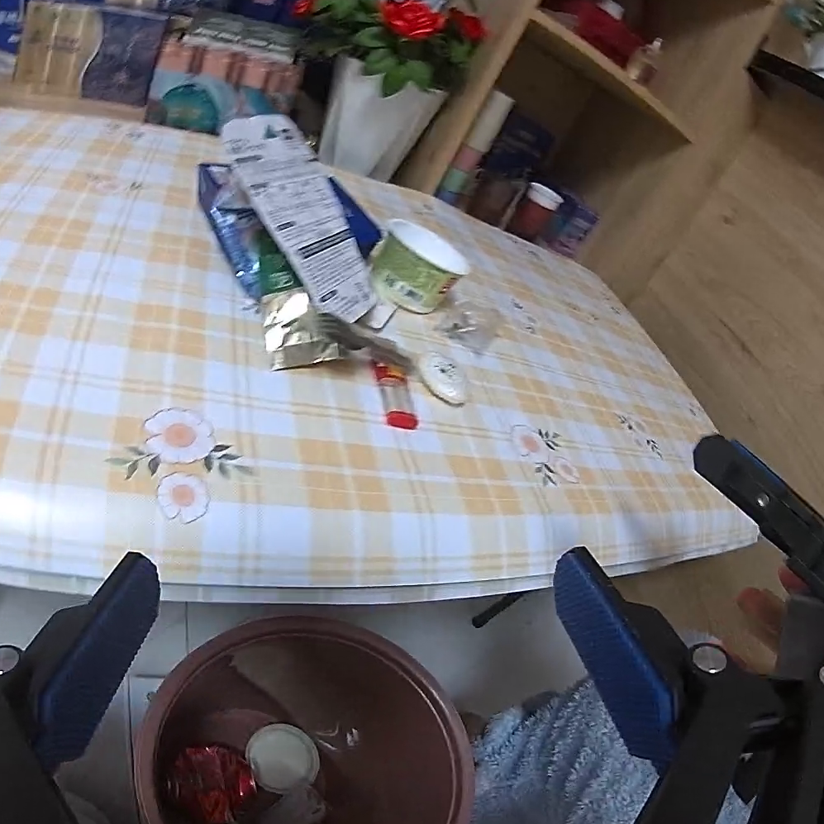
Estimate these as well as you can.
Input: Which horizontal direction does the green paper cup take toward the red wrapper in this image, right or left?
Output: Left
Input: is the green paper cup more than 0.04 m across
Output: Yes
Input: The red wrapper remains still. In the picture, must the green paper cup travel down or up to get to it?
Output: Down
